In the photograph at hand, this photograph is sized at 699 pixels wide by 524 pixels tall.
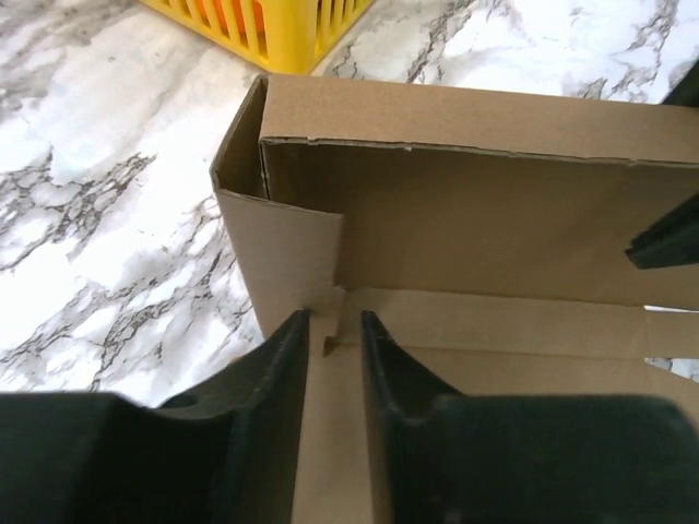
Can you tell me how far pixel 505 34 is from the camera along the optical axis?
0.31 meters

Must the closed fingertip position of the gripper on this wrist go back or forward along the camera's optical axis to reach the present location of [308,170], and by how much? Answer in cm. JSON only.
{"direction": "back", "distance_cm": 4.2}

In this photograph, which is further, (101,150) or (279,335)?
(101,150)

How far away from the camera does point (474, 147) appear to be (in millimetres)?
96

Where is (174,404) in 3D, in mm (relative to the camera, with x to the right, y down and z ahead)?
(-30, 23, 72)

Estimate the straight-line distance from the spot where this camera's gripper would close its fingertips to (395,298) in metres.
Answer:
0.07

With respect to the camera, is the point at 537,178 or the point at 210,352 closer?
the point at 537,178

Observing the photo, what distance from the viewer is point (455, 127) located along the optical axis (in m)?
0.10

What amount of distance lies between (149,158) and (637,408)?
26.4 cm

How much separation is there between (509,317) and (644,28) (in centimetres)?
27.8

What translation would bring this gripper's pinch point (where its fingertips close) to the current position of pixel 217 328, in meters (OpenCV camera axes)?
(-0.061, 0.012, 0.065)

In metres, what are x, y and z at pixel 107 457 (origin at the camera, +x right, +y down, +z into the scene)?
(-0.022, 0.017, 0.038)

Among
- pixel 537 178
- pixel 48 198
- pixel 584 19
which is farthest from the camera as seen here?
pixel 584 19

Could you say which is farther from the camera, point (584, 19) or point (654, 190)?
point (584, 19)

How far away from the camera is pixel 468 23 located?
0.31 m

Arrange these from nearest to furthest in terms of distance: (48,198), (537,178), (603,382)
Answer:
(537,178) → (603,382) → (48,198)

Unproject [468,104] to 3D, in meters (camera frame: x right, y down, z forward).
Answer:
(0.028, -0.040, 0.104)

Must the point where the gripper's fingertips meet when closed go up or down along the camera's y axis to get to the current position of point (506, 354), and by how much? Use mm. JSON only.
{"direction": "down", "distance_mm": 24}

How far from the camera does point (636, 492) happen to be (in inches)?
1.15

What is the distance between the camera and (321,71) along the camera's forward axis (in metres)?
0.28

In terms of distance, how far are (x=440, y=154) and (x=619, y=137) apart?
43mm

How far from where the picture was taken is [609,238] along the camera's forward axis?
13.7 cm

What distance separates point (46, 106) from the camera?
0.827 ft

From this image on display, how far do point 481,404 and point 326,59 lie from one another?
29.4cm

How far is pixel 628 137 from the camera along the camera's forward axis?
0.10 metres

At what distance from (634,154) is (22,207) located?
275mm

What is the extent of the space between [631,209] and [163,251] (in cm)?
20.8
